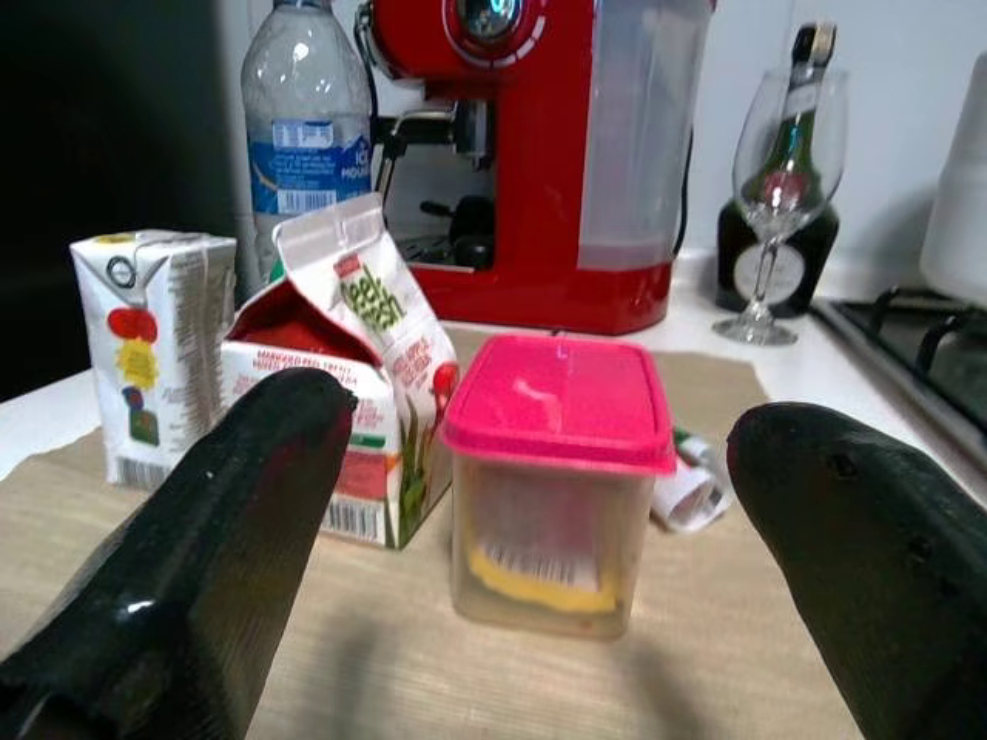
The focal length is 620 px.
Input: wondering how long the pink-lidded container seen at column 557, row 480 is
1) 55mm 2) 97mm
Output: 2)
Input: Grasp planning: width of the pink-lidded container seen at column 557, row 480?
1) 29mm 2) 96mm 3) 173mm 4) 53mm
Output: 4)
